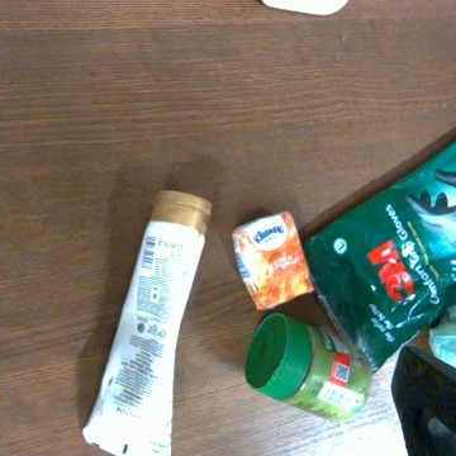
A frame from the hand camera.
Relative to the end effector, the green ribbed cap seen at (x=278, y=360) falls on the right.
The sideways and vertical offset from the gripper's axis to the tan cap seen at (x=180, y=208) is 0.010 m left and 0.055 m down.
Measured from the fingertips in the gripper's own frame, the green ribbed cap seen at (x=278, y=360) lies 0.066 m right, 0.157 m down and 0.169 m forward.
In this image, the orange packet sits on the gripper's right.
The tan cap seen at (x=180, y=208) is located 0.233 m from the end effector's fingertips.
